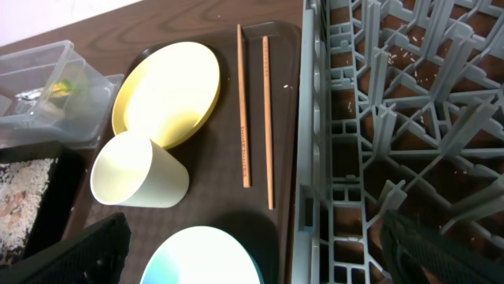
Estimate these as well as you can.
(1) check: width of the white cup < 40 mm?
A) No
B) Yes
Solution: A)
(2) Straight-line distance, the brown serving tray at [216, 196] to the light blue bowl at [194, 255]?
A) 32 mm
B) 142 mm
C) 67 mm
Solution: C)
